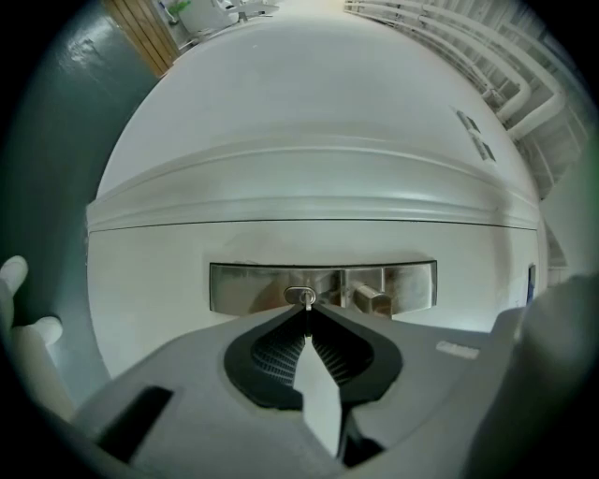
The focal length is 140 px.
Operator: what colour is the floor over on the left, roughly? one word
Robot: green
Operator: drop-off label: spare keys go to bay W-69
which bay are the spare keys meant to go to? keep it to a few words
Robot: bay W-69
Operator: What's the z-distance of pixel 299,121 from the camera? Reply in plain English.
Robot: Depth: 20.6 centimeters.
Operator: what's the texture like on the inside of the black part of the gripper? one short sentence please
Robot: it has rows of thin ridges.
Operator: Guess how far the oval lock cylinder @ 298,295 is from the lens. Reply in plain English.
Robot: About 16.2 centimeters.
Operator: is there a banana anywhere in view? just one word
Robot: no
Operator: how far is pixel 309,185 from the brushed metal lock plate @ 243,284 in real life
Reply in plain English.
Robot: ~15.9 centimeters
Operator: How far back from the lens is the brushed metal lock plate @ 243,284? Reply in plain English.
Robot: Around 17.4 centimeters.
